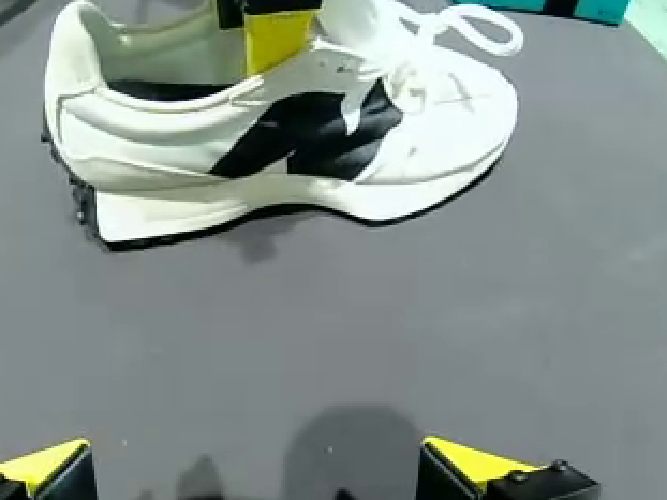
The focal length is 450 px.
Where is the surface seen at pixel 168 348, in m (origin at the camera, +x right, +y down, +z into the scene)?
(-0.083, 0.050, 0.216)

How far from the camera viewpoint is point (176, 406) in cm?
20.1

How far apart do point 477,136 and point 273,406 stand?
19.8cm

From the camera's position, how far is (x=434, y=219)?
0.905 ft

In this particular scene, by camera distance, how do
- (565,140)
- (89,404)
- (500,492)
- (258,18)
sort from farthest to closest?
(565,140) > (89,404) > (258,18) > (500,492)

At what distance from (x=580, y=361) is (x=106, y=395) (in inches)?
10.35

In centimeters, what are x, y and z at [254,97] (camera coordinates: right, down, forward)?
(-3.4, -6.9, 19.5)

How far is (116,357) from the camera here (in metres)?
0.210

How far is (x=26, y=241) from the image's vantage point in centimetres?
24.1

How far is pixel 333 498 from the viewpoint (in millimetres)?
186

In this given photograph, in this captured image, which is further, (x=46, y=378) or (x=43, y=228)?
(x=43, y=228)

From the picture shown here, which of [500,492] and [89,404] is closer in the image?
[500,492]

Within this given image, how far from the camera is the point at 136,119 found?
0.187m

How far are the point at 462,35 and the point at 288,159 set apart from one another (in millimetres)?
287

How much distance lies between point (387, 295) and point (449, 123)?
0.110 m

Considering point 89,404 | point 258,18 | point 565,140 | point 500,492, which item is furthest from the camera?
point 565,140

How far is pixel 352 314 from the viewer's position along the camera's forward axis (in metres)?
0.237

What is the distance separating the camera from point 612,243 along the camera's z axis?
0.285m

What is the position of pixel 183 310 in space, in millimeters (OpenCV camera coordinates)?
(-78, 31, 228)

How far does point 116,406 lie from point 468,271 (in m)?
0.206

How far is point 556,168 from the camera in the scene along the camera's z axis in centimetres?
31.6

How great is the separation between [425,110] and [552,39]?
309 mm

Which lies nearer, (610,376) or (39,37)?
(610,376)
